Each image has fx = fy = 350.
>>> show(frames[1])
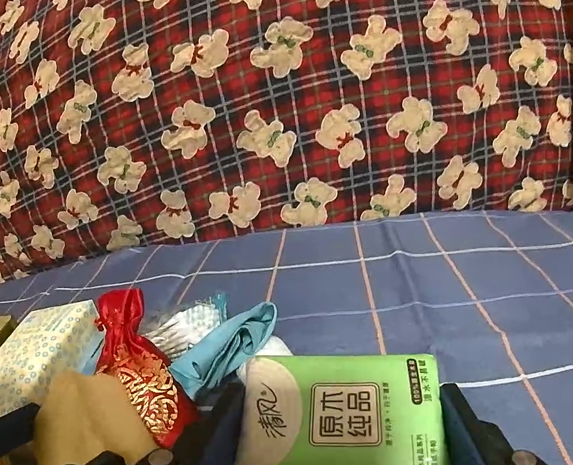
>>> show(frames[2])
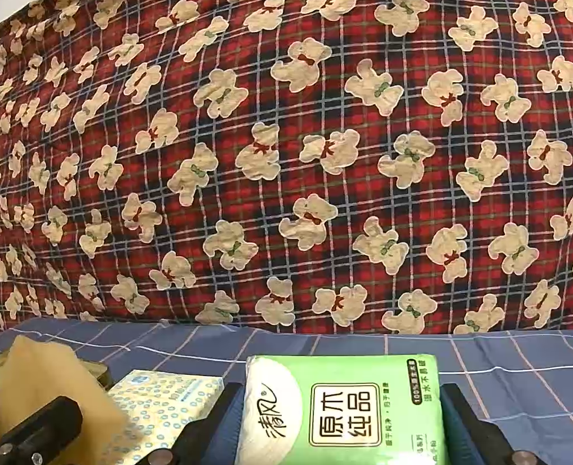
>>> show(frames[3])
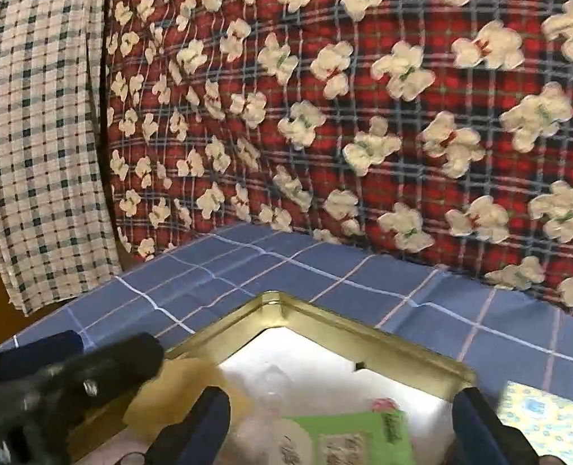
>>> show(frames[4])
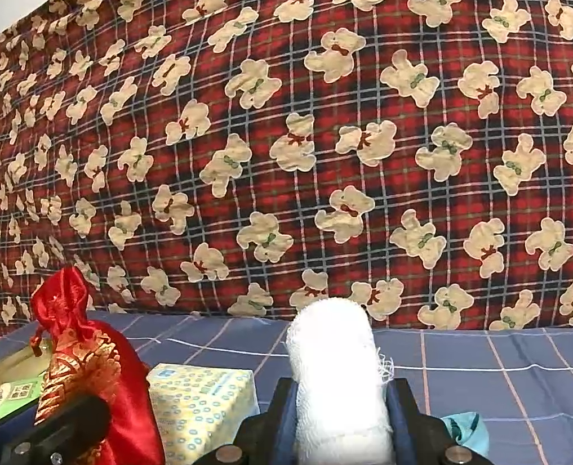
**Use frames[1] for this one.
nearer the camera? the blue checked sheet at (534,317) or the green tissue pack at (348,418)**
The green tissue pack is in front.

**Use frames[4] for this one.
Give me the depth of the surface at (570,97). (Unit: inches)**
Somewhere near 12.6 in.

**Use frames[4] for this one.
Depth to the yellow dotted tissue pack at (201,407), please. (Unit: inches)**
Maybe 7.8 in.

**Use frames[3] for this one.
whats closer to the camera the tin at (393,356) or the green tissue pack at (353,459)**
The green tissue pack sits closer.

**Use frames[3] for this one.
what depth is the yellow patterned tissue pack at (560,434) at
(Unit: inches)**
4.9 in or so.

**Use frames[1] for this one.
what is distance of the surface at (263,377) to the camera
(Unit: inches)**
Roughly 4.2 in from the viewpoint.

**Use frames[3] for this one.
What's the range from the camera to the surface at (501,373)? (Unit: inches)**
Around 9.6 in.

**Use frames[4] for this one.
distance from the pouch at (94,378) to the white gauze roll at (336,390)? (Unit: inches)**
That's roughly 3.8 in.

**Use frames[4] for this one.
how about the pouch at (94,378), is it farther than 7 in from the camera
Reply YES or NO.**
NO

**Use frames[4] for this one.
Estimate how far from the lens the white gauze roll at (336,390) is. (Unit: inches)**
About 4.0 in.

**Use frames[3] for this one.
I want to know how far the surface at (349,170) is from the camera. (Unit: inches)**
I'd say 17.5 in.

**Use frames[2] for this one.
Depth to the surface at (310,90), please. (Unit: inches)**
Approximately 16.1 in.

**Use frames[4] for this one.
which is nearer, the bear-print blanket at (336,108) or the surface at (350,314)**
The nearer one is the surface at (350,314).

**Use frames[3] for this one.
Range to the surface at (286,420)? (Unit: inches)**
It's 5.8 in away.

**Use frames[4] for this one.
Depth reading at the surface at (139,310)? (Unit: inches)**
21.8 in from the camera.

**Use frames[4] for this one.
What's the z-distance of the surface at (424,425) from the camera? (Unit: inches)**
Estimated at 3.0 in.

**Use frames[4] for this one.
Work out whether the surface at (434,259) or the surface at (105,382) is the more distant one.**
The farther one is the surface at (434,259).

